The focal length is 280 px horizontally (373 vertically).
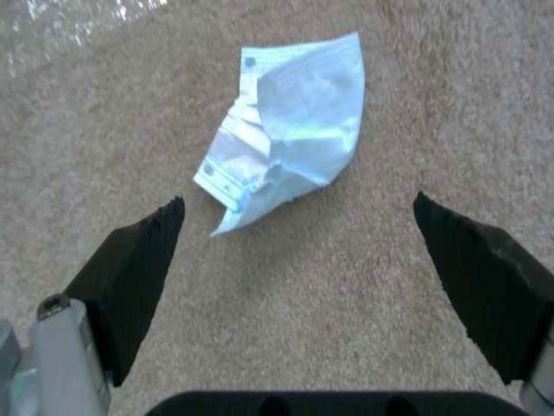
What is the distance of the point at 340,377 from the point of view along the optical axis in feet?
0.66

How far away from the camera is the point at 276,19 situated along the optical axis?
0.21 metres

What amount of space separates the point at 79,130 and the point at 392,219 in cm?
23.8

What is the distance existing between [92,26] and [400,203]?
25.2 cm

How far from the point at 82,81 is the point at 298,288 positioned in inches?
7.84

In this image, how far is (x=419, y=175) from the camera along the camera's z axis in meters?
0.20

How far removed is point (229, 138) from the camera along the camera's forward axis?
18.8cm

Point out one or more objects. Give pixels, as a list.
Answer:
- crumpled pale blue face mask (294, 127)

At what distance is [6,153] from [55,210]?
0.05 meters

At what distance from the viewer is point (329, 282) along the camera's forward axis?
0.664 feet

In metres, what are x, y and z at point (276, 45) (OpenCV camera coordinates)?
(-0.001, -0.091, 0.209)

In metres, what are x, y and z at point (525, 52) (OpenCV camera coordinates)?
(0.184, -0.087, 0.207)

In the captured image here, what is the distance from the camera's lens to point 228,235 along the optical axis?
204 mm

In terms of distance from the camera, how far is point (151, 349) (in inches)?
7.93

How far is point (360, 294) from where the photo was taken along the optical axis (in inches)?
7.95
